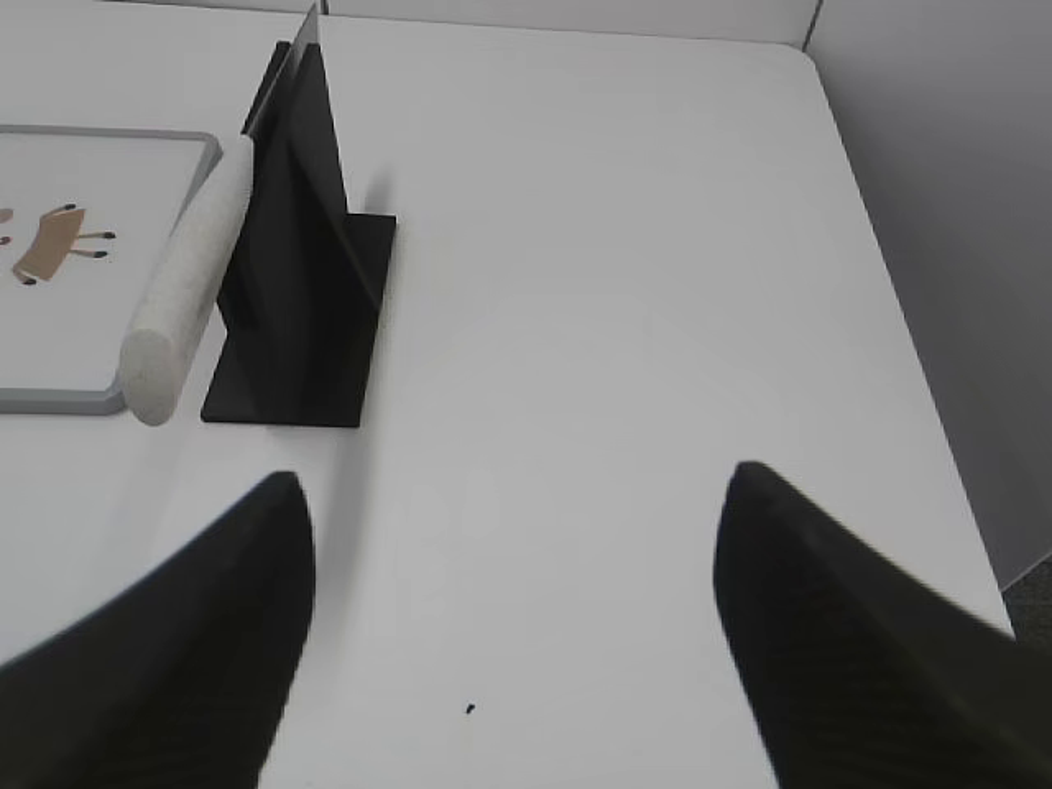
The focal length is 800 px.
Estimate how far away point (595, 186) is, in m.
0.523
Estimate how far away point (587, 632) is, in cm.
34.5
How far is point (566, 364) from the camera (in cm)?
43.3
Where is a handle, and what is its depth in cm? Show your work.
Position in the image: (184, 286)
Endpoints: (159, 266), (219, 288)
Apparent size = sqrt((219 - 159)^2 + (288 - 266)^2) = 64 px
True size ≈ 2.1 cm
Depth = focal length * true size / apparent size = 800 * 2.1 / 64 = 26.2 cm
